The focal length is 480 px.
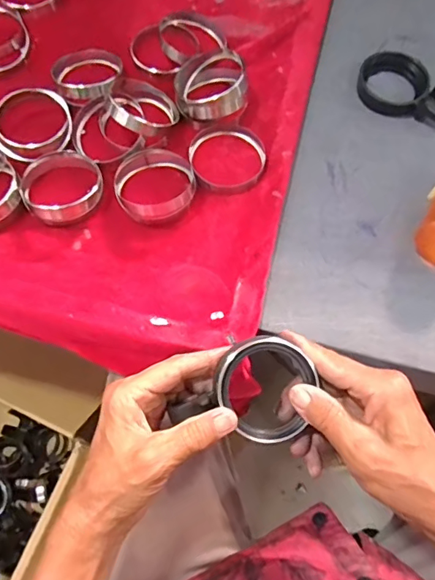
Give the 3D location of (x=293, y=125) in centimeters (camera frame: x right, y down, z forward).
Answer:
(7.6, -16.3, 47.7)

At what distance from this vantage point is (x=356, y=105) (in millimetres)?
506

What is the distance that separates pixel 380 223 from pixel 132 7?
0.368 metres

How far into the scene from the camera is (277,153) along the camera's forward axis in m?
0.463

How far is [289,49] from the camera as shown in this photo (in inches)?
20.33

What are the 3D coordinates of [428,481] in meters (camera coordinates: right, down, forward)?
(0.125, 0.113, 0.284)

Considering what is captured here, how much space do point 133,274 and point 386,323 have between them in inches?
8.80

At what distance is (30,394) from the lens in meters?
0.720

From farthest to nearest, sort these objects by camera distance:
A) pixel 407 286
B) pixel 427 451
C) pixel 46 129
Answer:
pixel 46 129
pixel 407 286
pixel 427 451

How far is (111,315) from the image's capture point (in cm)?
40.1

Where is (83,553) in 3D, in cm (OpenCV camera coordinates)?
(-8.5, 16.7, 30.3)

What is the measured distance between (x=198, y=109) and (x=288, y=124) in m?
0.090

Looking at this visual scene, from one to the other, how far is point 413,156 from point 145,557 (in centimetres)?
45.2

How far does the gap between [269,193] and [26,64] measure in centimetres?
29.4

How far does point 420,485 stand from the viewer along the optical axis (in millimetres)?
284

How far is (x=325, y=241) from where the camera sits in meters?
0.445

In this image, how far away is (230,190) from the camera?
448mm

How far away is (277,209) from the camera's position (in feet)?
1.458

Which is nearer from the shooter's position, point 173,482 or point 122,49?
point 173,482

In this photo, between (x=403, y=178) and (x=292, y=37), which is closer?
(x=403, y=178)

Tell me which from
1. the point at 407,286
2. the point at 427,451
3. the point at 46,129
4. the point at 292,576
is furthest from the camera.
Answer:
the point at 46,129

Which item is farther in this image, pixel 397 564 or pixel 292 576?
pixel 397 564

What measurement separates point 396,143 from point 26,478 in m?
0.894
